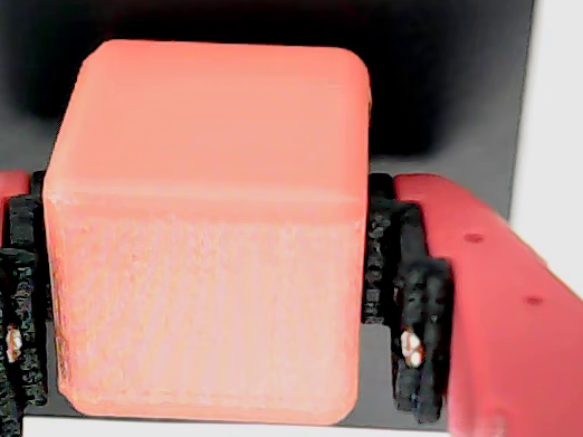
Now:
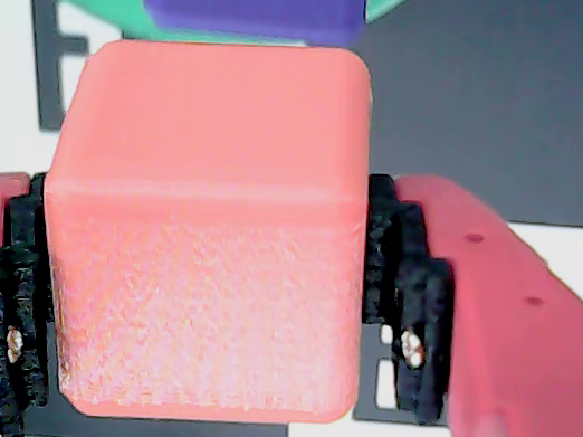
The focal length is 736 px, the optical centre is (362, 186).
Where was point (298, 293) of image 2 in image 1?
moved
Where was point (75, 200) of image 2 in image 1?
moved
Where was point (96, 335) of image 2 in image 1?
moved
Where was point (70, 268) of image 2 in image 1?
moved
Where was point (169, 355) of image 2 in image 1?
moved
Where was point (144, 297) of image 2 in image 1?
moved
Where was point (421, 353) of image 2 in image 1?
moved
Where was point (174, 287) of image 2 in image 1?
moved
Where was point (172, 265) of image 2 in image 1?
moved
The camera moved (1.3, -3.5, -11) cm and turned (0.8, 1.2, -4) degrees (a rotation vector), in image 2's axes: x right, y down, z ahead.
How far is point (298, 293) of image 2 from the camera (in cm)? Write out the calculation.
In image 1: it moved, so can't triangulate
Depth: about 9.9 cm
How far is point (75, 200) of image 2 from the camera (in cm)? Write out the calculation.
In image 1: it moved, so can't triangulate
Depth: about 9.3 cm
